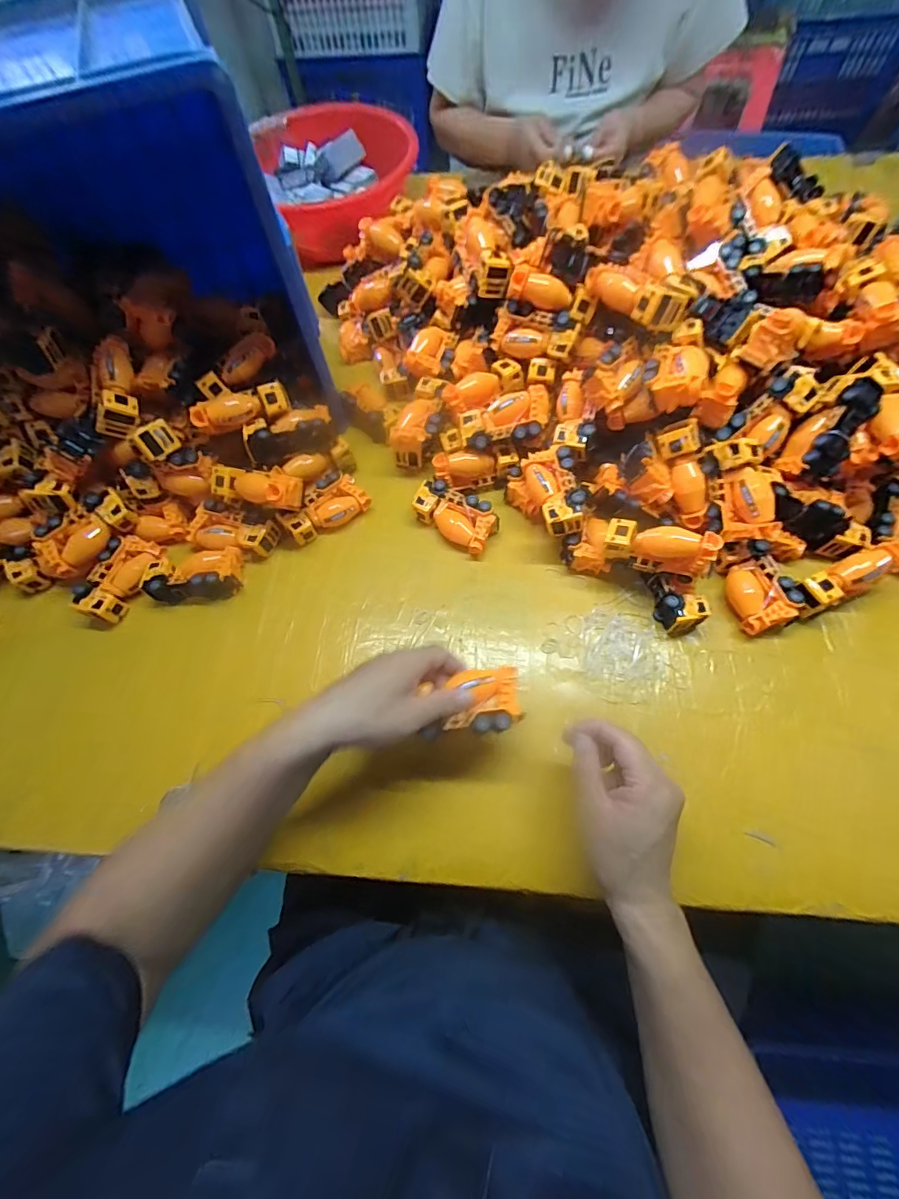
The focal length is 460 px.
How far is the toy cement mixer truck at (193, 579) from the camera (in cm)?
53.1
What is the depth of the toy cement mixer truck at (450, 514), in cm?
54.7
